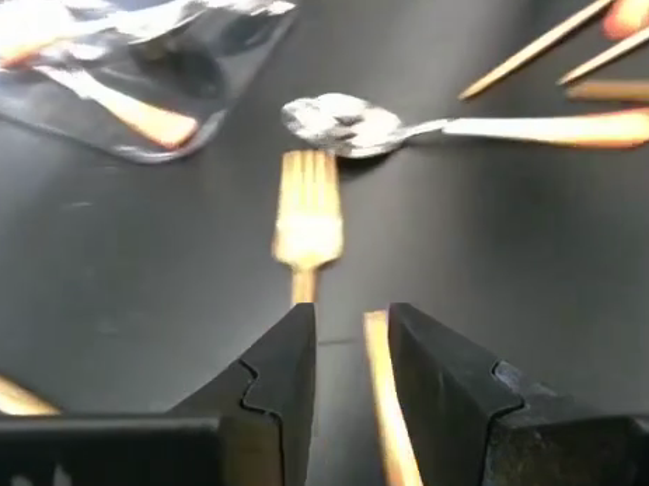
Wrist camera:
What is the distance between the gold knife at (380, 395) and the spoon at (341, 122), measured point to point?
approximately 0.123 m
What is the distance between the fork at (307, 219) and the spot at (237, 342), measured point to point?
approximately 0.060 m
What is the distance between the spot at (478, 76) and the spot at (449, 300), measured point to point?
approximately 0.129 m
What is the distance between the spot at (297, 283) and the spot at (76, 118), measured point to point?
approximately 0.155 m
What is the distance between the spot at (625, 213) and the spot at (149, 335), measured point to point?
approximately 0.204 m
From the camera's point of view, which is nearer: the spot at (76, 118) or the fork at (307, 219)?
the fork at (307, 219)
